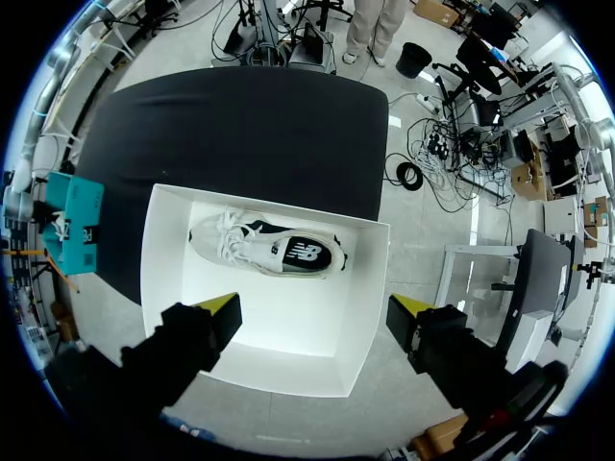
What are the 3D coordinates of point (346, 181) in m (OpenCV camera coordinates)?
(0.072, -0.092, 0.413)

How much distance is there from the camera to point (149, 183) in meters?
0.387

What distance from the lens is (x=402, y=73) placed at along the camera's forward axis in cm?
127.7

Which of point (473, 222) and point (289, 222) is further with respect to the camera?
point (473, 222)

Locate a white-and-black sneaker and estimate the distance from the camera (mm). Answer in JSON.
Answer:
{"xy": [274, 252], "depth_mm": 291}

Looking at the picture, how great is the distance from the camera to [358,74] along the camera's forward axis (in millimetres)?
1251

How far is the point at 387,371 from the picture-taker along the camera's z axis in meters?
1.103

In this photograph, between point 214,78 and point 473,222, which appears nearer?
point 214,78

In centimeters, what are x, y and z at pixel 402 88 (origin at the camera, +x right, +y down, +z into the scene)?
(74.7, -113.9, 127.1)

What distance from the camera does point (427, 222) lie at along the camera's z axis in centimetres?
121.7

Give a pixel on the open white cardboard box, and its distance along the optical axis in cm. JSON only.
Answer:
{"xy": [288, 355], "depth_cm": 36.9}

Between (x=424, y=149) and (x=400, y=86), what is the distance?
608 millimetres

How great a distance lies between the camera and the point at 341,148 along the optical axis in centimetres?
41.7

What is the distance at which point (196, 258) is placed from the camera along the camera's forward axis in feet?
1.248

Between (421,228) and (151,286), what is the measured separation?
4.566ft

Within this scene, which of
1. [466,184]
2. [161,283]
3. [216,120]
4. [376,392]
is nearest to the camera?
[161,283]

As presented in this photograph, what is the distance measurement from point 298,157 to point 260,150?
84 mm

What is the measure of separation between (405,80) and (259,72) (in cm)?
155.2

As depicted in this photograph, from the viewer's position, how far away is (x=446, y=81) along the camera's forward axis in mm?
1302
